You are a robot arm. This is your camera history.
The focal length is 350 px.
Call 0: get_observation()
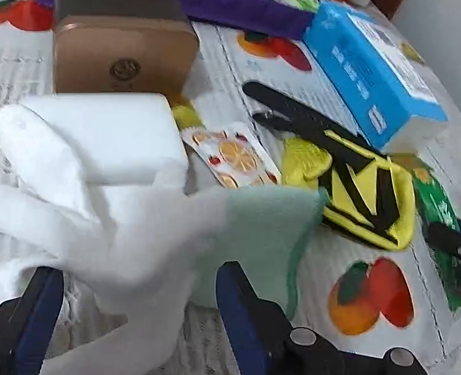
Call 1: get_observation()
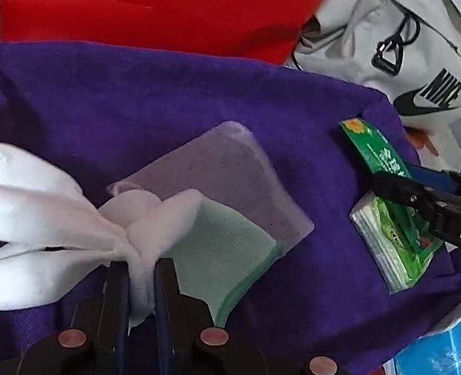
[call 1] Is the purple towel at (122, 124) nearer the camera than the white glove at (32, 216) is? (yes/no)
no
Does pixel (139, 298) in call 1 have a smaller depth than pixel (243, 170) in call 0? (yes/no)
yes
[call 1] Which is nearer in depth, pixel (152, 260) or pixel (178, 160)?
pixel (152, 260)
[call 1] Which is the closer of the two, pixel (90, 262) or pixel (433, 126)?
pixel (90, 262)
